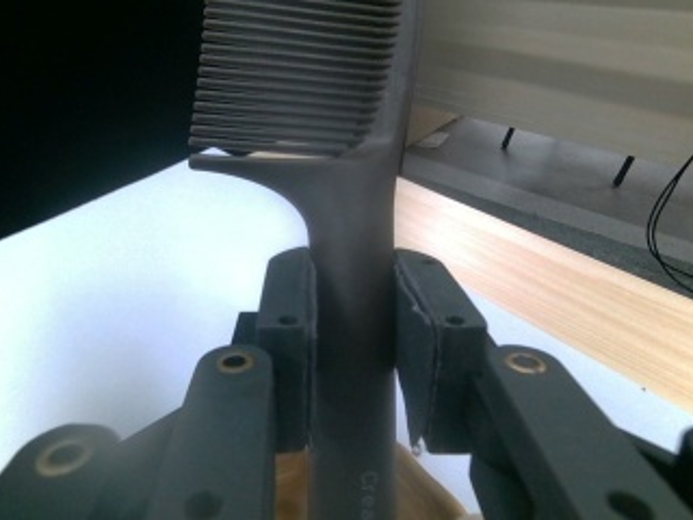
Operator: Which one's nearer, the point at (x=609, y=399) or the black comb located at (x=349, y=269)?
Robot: The black comb located at (x=349, y=269) is closest.
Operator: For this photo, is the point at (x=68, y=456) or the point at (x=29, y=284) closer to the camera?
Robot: The point at (x=68, y=456) is nearer the lens.
